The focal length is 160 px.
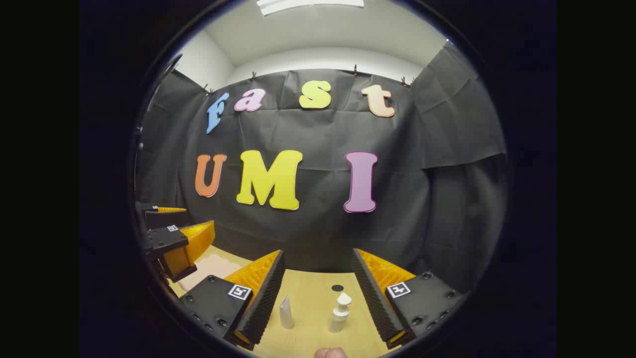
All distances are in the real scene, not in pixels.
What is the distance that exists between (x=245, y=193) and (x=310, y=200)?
381 millimetres

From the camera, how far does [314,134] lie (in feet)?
2.70

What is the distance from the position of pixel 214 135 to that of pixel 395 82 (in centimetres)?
137.8

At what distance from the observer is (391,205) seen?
79.4 centimetres

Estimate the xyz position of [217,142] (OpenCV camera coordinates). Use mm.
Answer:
(-681, -410, 944)

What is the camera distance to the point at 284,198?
0.82m

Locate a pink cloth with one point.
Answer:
(211, 268)

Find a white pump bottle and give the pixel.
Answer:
(340, 313)

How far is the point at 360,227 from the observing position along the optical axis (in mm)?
802

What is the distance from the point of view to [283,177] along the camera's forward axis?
82.8cm

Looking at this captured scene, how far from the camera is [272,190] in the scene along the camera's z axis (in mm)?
850

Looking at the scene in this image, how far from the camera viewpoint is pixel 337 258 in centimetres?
82.3

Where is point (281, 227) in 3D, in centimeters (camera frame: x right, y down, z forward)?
(-17.5, 19.8, 83.3)

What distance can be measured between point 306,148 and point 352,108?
38.9 centimetres

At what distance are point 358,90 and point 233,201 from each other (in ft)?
3.64

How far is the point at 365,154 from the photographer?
30.91 inches

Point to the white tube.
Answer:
(285,312)
